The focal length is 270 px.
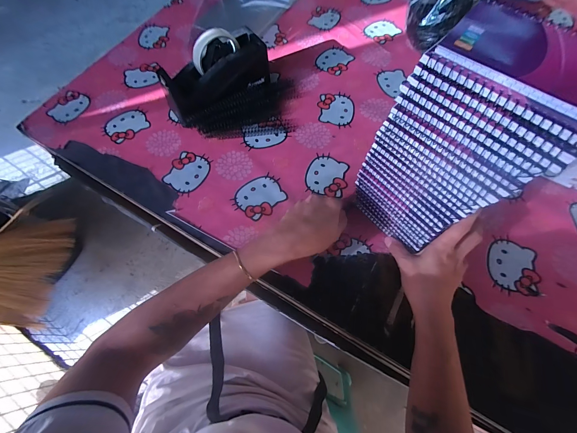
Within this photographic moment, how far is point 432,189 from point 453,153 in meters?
0.060

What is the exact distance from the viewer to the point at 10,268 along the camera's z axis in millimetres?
1056

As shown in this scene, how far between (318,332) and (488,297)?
0.255m

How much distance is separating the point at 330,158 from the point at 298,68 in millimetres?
249

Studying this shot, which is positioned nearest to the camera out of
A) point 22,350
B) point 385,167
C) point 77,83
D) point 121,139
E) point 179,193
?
point 385,167

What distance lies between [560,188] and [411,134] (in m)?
0.394

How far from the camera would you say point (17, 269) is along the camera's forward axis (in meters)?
1.078

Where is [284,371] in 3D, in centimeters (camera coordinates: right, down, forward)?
(-0.7, 28.4, 50.2)

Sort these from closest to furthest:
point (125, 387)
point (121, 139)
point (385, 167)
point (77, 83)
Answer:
point (125, 387) < point (385, 167) < point (121, 139) < point (77, 83)

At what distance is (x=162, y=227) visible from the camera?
1.616ft

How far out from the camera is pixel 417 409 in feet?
1.077

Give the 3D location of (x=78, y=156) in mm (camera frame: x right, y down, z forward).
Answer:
(-400, -115, 523)

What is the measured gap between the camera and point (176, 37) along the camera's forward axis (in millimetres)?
668

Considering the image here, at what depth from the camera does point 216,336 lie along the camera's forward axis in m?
0.535

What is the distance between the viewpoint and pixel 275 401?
45.4cm

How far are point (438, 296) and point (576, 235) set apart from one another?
0.301 meters

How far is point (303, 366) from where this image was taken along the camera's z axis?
1.694ft

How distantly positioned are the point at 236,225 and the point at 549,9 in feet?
3.060

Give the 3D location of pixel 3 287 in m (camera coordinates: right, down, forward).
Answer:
(-1.091, 0.271, 1.048)

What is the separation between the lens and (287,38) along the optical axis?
0.656 m

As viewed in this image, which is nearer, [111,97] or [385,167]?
[385,167]

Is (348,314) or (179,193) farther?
(179,193)

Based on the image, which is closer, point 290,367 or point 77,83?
point 290,367
